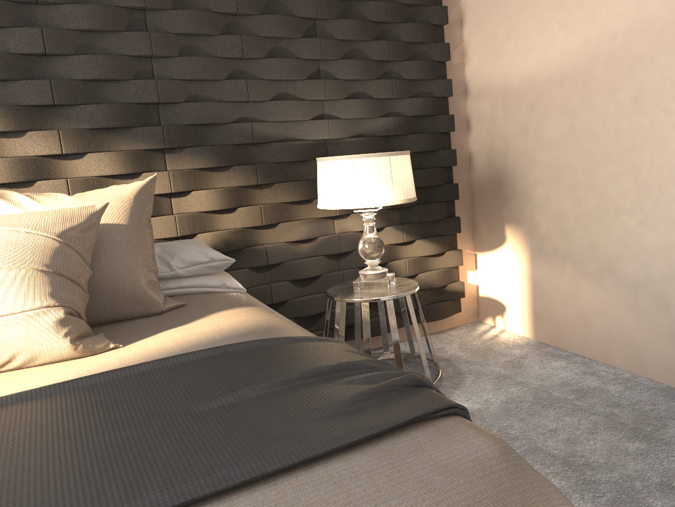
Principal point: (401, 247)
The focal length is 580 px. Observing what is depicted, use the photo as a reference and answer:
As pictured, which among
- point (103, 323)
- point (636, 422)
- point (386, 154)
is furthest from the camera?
point (386, 154)

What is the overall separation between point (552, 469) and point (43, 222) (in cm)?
177

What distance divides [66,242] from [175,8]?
1390 mm

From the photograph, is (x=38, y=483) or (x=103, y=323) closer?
(x=38, y=483)

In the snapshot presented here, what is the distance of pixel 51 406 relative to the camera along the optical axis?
119 cm

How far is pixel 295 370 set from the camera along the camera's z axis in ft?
4.37

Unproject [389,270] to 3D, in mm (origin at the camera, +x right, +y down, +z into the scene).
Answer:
(-64, 127, 3267)

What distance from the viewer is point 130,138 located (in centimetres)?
253

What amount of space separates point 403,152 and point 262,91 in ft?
2.59

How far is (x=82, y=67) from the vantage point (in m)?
2.40

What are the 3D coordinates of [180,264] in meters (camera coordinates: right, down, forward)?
(-0.86, 0.06, 2.25)

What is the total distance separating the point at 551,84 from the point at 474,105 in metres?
0.64

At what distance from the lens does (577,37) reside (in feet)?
8.91

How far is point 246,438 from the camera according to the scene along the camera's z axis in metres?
1.02

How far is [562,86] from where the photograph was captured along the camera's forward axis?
9.30 feet

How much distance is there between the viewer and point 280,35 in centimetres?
279

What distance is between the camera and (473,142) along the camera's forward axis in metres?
3.50

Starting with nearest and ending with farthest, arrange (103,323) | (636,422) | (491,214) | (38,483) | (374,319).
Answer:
(38,483) → (103,323) → (636,422) → (374,319) → (491,214)

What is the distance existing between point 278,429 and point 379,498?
9.5 inches

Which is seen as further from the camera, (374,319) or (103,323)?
(374,319)

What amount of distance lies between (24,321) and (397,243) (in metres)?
2.04

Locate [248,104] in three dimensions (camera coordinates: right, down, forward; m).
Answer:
(-0.74, -0.69, 2.79)

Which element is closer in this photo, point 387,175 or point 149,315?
point 149,315
